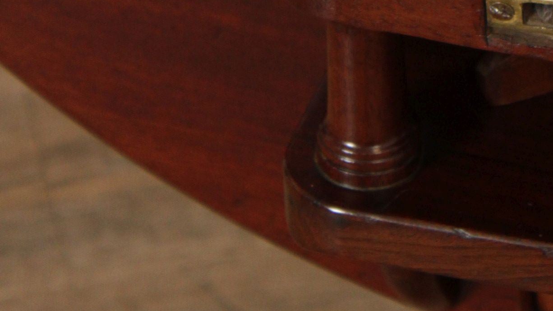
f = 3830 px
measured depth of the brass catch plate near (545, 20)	1.2 m
